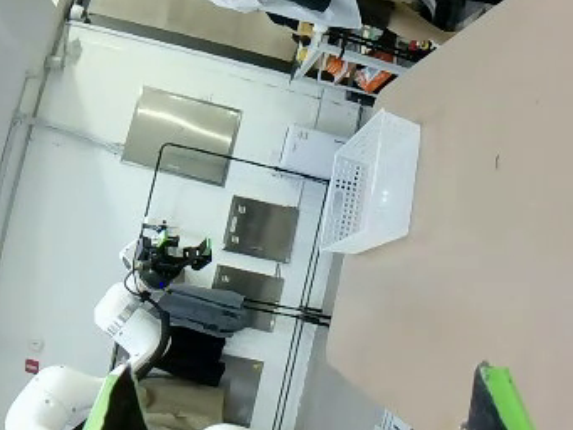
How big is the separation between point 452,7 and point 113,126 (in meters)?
2.438

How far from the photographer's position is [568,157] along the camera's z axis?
1.855 ft

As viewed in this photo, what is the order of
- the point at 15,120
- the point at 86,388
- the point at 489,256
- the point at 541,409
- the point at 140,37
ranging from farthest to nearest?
the point at 140,37
the point at 15,120
the point at 86,388
the point at 489,256
the point at 541,409

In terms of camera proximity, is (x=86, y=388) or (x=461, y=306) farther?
(x=86, y=388)

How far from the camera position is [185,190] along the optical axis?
4215mm

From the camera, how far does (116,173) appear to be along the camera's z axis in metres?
4.150

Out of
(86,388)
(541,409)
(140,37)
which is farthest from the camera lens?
(140,37)

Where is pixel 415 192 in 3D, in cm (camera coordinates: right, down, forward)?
(20.7, -3.6, 96.1)

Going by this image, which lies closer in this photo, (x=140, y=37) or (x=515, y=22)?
(x=515, y=22)

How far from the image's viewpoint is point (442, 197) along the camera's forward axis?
85.3 cm

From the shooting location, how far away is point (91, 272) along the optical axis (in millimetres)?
4079

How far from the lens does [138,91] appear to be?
4215 mm

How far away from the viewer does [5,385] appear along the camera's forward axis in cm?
392.1

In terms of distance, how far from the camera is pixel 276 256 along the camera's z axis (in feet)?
14.122

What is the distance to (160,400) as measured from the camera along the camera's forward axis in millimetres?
4024

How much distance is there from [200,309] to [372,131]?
319.6cm

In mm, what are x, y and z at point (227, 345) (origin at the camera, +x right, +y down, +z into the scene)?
(-416, 922, 4236)

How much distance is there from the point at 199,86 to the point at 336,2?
85.85 inches

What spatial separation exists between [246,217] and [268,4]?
2.143 m

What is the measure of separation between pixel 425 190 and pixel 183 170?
3.446m

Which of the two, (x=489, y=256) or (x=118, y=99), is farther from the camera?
(x=118, y=99)

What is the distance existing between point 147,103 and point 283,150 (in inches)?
40.73

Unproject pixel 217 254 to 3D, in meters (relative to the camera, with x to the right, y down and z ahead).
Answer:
(-0.482, 0.278, 4.240)
